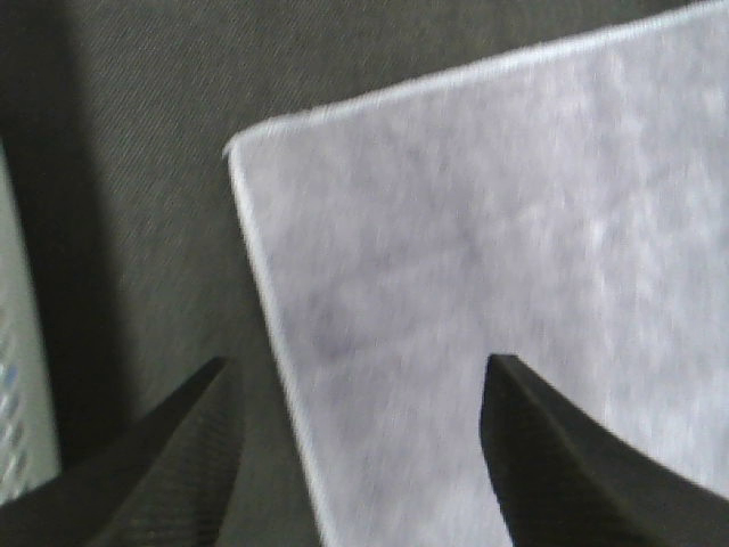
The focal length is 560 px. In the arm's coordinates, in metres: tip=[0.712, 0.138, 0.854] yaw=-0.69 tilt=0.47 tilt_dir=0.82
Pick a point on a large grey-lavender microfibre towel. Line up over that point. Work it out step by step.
Large grey-lavender microfibre towel: pixel (525, 202)
Where the gripper would land: (346, 351)
Error right in the image ≈ 0.080 m
Error up in the image ≈ 0.068 m
Image right, in the arm's axes = (cos(yaw), sin(yaw)) = (cos(-0.69), sin(-0.69)) = (0.771, -0.637)
Image up, in the arm's axes = (-sin(yaw), cos(yaw)) = (0.637, 0.771)
Move = error right × image right + error up × image up = 0.080 × (0.771, -0.637) + 0.068 × (0.637, 0.771) = (0.105, 0.001) m
New position = tip + move = (0.712, 0.138) + (0.105, 0.001) = (0.817, 0.139) m
Length of the move = √(0.105² + 0.001²) = 0.105 m
Lined up to begin with (within 0.02 m)? 0.105 ≥ 0.02, so no
